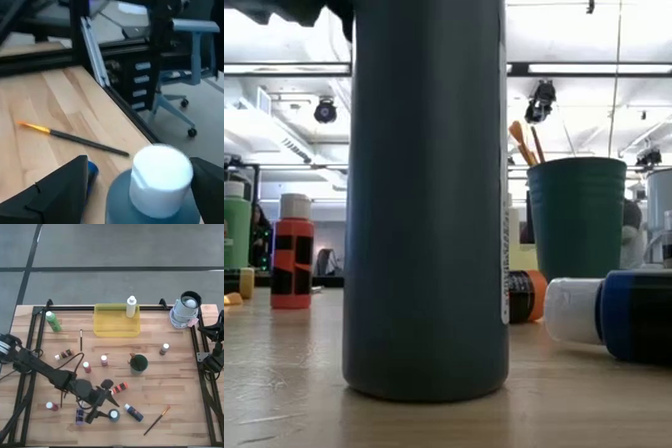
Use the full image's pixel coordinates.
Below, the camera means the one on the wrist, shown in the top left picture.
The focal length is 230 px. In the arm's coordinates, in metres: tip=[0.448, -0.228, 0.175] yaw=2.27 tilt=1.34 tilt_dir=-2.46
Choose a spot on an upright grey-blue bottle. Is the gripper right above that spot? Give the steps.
Upright grey-blue bottle: pixel (152, 204)
Going straight down, the gripper lands at: (139, 165)
Offset right in the picture ≈ 0.006 m
Offset up in the picture ≈ -0.018 m
Picture right, in the arm's axes = (cos(yaw), sin(yaw)) = (cos(2.27), sin(2.27)) = (-0.644, 0.765)
Picture up, in the arm's axes = (-sin(yaw), cos(yaw)) = (-0.765, -0.644)
Move = offset right × picture right + offset up × picture up = 0.006 × (-0.644, 0.765) + (-0.018) × (-0.765, -0.644) = (0.010, 0.016) m
Goal = tip + move = (0.448, -0.228) + (0.010, 0.016) = (0.458, -0.212) m
Length of the move = √(0.010² + 0.016²) = 0.019 m
Lined up (within 0.02 m)? 0.019 < 0.02, so yes
